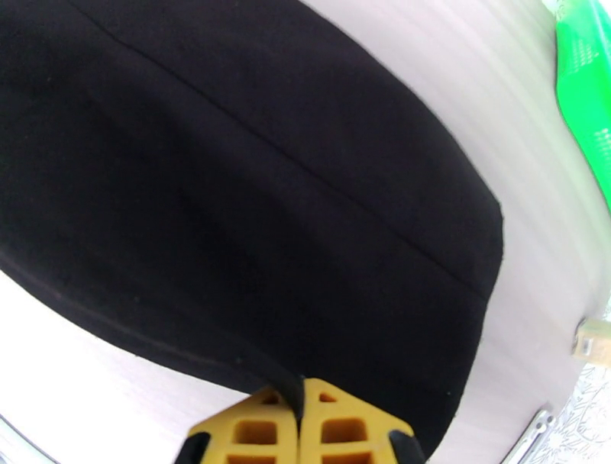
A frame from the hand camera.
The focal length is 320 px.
Prompt: So is the black cloth at [268, 222] further from the camera than 300 mm, would you say? Reply YES or NO.
Response: NO

Prompt: Which has more distance from the camera: the point at [425, 403] or the point at [213, 250]?
Response: point at [425, 403]

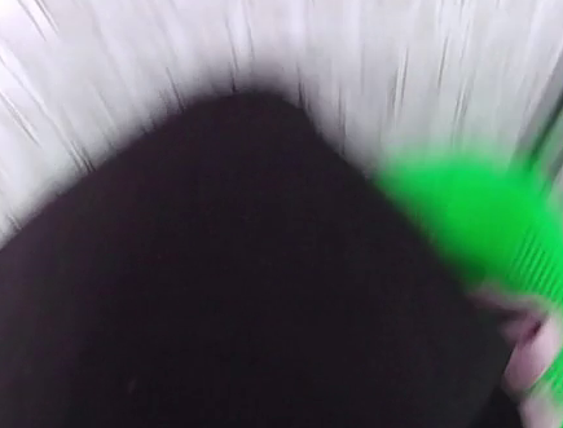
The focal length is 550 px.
Prompt: So is the point at [548, 30] further from the camera than 120 mm, would you say? Reply YES or NO.
Response: YES

Prompt: Which has more distance from the camera: the point at [559, 400] or the point at [220, 49]?
Response: point at [559, 400]

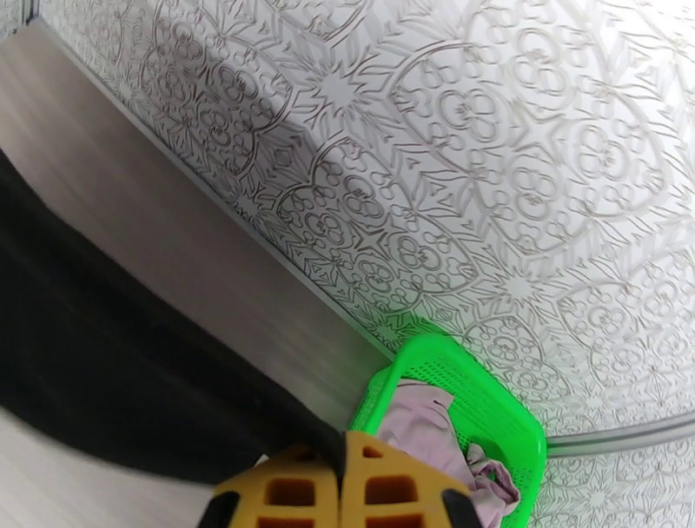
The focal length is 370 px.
Prompt: So is the point at [610, 300] further from the camera than 200 mm, would you say? Reply YES or NO.
Response: YES

Prompt: Which has more distance from the camera: the point at [529, 158] or the point at [153, 18]?
Response: point at [153, 18]

